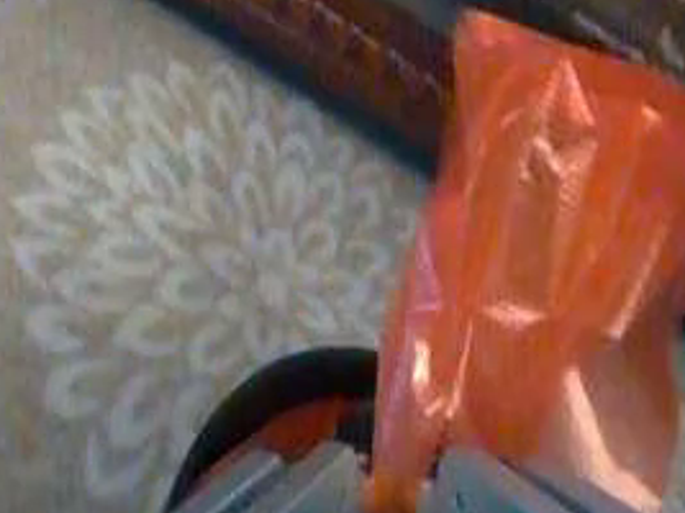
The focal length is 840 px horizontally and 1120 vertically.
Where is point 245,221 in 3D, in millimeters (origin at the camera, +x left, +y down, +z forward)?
(92, -26, 793)

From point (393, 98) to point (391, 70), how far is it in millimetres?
23

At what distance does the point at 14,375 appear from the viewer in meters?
0.60

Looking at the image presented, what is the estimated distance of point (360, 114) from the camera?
3.163 ft

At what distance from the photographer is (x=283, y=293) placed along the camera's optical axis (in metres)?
0.77

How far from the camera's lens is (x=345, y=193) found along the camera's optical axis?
2.904ft

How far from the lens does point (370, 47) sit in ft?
2.64

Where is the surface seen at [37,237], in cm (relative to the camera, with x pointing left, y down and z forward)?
(24.5, -1.3, 67.1)

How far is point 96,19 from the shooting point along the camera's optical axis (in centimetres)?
83.2

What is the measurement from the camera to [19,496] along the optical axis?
0.56 metres

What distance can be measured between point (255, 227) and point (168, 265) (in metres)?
0.10

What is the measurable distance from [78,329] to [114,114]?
195mm

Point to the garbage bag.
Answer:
(552, 265)

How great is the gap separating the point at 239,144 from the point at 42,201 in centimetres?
21.5

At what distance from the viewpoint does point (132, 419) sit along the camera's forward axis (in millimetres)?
633
